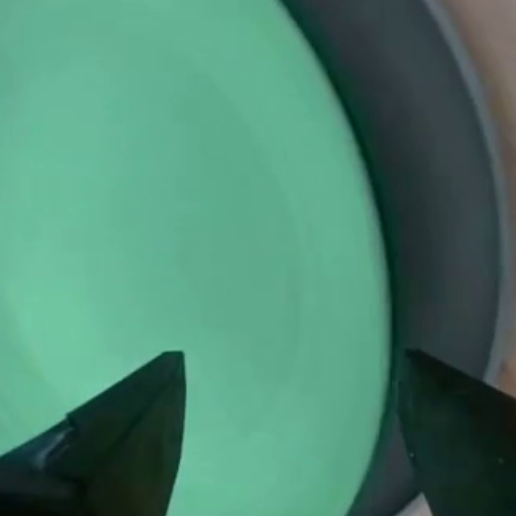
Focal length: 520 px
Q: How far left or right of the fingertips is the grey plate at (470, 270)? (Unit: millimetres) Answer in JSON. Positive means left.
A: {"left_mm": -54}
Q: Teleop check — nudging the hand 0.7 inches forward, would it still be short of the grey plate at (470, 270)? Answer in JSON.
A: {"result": true}
